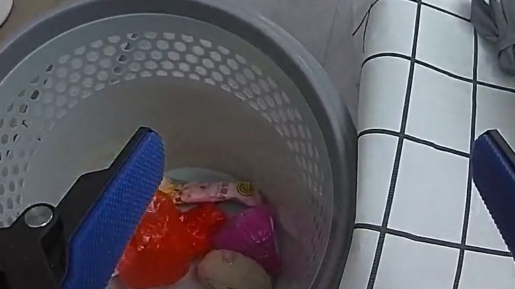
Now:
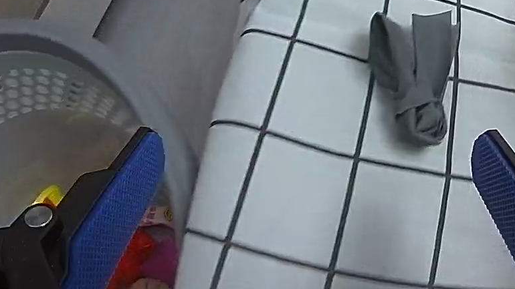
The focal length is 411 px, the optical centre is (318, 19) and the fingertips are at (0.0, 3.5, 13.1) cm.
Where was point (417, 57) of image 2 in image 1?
[505, 10]
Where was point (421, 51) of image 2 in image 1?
[508, 12]
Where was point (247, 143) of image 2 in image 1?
[403, 71]
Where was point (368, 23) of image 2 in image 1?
out of view
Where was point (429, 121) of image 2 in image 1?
out of view
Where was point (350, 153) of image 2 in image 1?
[471, 78]
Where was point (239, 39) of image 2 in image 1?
[377, 1]
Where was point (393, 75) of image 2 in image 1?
[491, 24]
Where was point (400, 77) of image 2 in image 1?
[498, 24]
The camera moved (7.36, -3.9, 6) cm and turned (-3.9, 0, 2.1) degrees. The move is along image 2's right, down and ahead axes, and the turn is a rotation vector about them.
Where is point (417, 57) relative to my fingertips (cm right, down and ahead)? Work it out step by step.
In image 1: (505, 10)
Lens distortion: too large to triangulate
Depth ≈ 17.6 cm
Right of the camera = (x − centre x) × depth ÷ focal length = (417 − 318) × 17.6 ÷ 411 = 4.2 cm
Down from the camera = (y − centre y) × depth ÷ focal length = (57 − 19) × 17.6 ÷ 411 = 1.6 cm
Offset = (right, down, depth) − fingertips = (4.2, 1.6, 17.6) − (0.0, 3.5, 13.1) = (4.2, -1.9, 4.5) cm
If I closed now, would that point be between the fingertips? no
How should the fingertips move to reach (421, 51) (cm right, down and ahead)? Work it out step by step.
In image 1: (508, 12)
Lens distortion: too large to triangulate
Depth ≈ 17.8 cm
Right of the camera = (x − centre x) × depth ÷ focal length = (421 − 318) × 17.8 ÷ 411 = 4.5 cm
Down from the camera = (y − centre y) × depth ÷ focal length = (51 − 19) × 17.8 ÷ 411 = 1.4 cm
Offset = (right, down, depth) − fingertips = (4.5, 1.4, 17.8) − (0.0, 3.5, 13.1) = (4.5, -2.1, 4.7) cm
If I closed now, would that point be between the fingertips? no
